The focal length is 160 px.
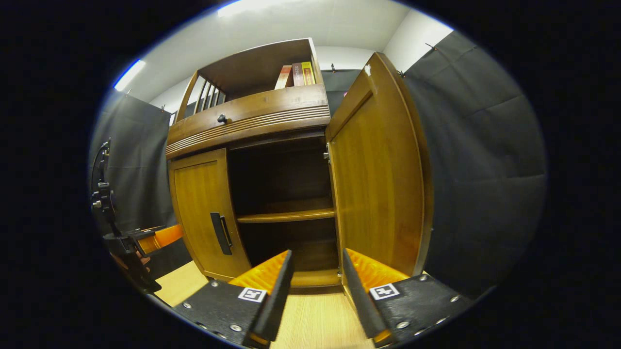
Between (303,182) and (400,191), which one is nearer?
(400,191)

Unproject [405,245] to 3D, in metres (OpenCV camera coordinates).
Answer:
(0.074, 0.060, 0.095)

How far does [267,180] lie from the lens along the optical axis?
780 mm

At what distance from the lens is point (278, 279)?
9.0 centimetres

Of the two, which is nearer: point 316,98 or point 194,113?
point 316,98

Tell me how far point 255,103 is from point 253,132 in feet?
0.35

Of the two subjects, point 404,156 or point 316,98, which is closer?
point 404,156

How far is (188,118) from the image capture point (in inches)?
15.10

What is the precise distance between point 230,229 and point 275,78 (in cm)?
94.5

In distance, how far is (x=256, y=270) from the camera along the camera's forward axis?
101 mm

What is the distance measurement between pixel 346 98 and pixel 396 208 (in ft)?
0.56

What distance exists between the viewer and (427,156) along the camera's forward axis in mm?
76

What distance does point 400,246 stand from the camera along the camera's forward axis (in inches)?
4.04

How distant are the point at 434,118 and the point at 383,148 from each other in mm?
1080

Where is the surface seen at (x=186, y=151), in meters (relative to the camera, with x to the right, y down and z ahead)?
(-0.412, -0.098, 0.378)

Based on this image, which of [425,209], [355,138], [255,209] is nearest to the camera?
[425,209]

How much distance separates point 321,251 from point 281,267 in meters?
0.66

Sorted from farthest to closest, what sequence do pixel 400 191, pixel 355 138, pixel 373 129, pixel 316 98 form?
pixel 316 98 → pixel 355 138 → pixel 373 129 → pixel 400 191

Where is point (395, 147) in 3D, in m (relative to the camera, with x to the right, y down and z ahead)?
(0.063, -0.027, 0.104)

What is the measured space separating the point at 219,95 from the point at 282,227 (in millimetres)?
1046

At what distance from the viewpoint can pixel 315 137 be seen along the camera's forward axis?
0.40 meters

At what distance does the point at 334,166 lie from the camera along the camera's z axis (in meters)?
0.35

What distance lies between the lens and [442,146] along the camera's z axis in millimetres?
729
